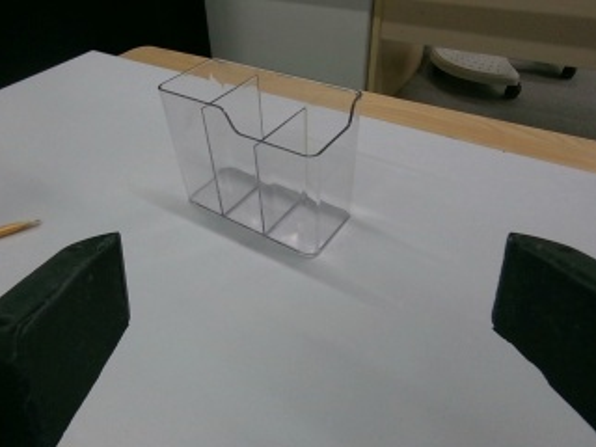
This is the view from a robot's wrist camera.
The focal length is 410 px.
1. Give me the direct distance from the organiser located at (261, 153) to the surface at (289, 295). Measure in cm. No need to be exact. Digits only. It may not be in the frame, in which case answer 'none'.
9
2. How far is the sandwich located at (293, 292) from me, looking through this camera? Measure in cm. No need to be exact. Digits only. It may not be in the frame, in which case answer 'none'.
none
